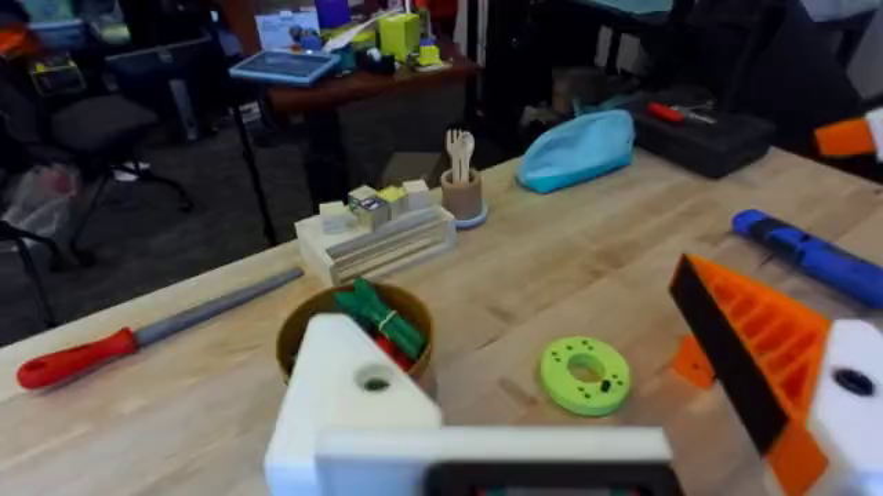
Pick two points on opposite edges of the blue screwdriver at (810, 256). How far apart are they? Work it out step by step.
Physical size: about 4.6 cm
Opposite edges: (803, 271), (820, 238)
Size in pixels = sqrt((820 - 803)^2 + (271 - 238)^2) = 37 px
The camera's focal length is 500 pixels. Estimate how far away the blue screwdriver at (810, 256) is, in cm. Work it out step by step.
Distance = focal length * physical size / size in pixels = 500 * 4.6 / 37 = 62.2 cm
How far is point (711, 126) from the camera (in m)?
0.859
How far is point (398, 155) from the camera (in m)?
2.504
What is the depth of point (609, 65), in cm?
274.7
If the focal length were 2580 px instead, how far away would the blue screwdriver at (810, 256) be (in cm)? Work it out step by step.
Distance = focal length * physical size / size in pixels = 2580 * 4.6 / 37 = 320.8 cm
